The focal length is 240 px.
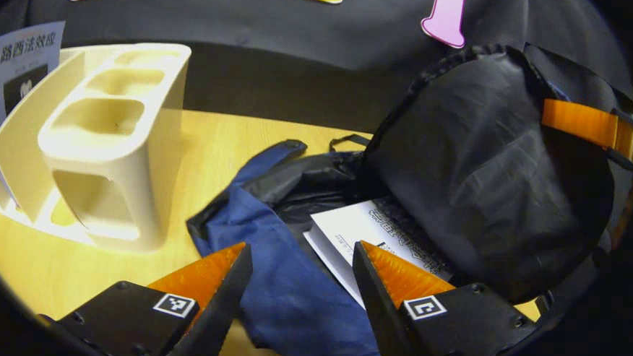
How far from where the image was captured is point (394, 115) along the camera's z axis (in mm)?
221

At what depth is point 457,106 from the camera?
0.157 m

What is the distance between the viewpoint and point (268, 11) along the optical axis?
34.5 centimetres

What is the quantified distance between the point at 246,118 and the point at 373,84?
1.074ft

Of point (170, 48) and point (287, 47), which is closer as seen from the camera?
point (170, 48)

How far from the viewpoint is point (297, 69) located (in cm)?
44.8

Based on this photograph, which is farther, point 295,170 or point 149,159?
point 295,170

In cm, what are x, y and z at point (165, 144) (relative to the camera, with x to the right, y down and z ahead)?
(-14.9, -3.4, 18.9)

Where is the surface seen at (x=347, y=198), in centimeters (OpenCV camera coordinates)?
(4.2, 3.1, 30.5)

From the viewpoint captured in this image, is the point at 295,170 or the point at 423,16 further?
the point at 423,16

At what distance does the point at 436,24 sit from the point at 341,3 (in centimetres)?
25.5

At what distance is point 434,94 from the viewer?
0.175 m

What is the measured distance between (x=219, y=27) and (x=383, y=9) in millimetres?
377

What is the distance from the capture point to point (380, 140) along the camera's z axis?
24.5 cm

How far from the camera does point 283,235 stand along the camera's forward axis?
0.786ft

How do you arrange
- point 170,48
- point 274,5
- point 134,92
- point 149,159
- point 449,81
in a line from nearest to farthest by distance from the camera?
1. point 149,159
2. point 449,81
3. point 134,92
4. point 170,48
5. point 274,5

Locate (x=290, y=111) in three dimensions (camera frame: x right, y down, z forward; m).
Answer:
(-0.063, -0.181, 0.527)

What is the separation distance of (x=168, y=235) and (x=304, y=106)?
439 millimetres

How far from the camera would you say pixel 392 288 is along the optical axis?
0.092 meters

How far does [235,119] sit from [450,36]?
0.602m

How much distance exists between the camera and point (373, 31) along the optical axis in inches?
16.34

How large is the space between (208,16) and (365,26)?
1.153 feet

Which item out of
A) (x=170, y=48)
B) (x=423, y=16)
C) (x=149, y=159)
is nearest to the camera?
(x=149, y=159)
